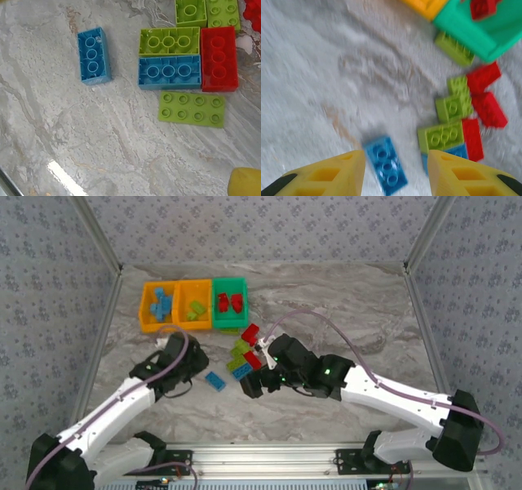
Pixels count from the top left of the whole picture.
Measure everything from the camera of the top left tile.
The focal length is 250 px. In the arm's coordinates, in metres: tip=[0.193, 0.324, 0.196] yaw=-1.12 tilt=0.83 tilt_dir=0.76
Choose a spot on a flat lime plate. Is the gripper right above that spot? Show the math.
Flat lime plate: pixel (192, 108)
Going straight down, the gripper lands at: (162, 176)
Gap right in the picture ≈ 0.037 m
Gap up in the picture ≈ 0.065 m
Picture right, in the arm's axes = (cos(yaw), sin(yaw)) = (cos(-1.12), sin(-1.12)) = (0.436, -0.900)
Picture up, in the arm's axes = (-sin(yaw), cos(yaw)) = (0.900, 0.436)
Move = gap right · picture right + gap up · picture up = 0.037 · (0.436, -0.900) + 0.065 · (0.900, 0.436) = (0.075, -0.005) m
Goal = tip + move = (0.193, 0.324) + (0.075, -0.005) = (0.268, 0.319) m
Distance to move = √(0.075² + (-0.005)²) = 0.075 m
Lined up (within 0.02 m)? 0.075 ≥ 0.02, so no
